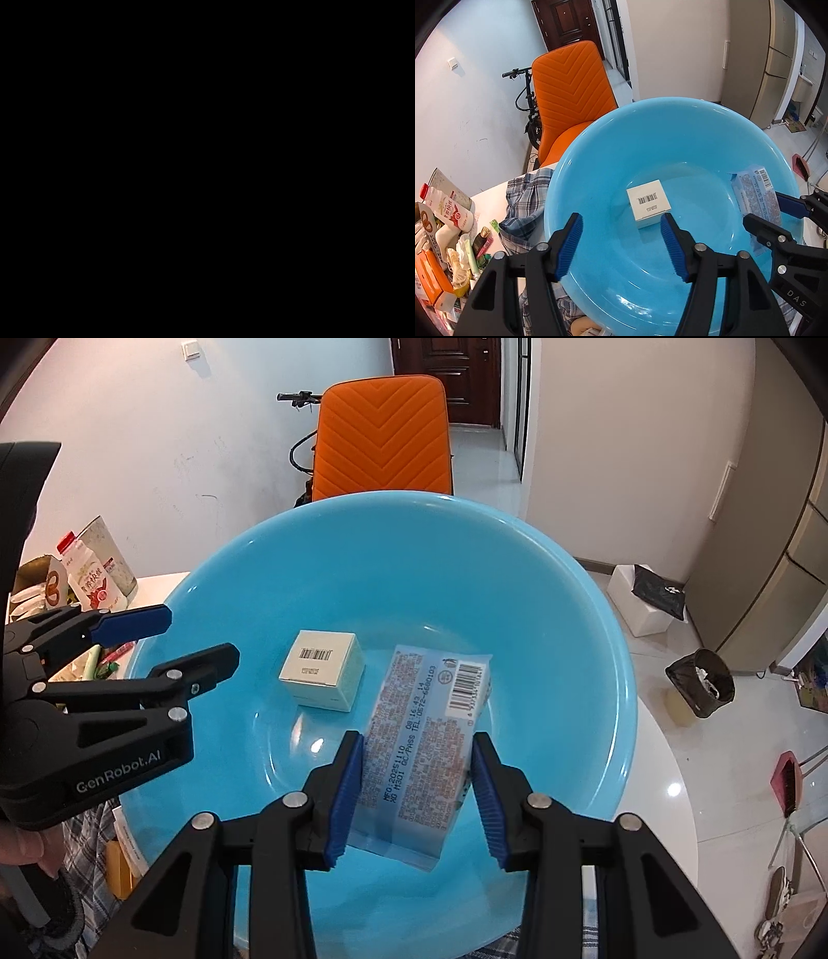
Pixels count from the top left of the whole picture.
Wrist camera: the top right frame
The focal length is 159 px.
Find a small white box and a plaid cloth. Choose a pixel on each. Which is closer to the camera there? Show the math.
Small white box: at (647, 203), depth ≈ 21.0 cm
Plaid cloth: at (526, 202), depth ≈ 28.4 cm
Compare the depths: 21.0 < 28.4
Answer: small white box
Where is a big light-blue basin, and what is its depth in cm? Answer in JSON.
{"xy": [596, 165], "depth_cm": 20.3}
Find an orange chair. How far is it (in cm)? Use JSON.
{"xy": [570, 96], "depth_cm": 72.2}
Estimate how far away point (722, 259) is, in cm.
6.5
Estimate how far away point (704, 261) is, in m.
0.062
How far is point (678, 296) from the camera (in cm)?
14.4
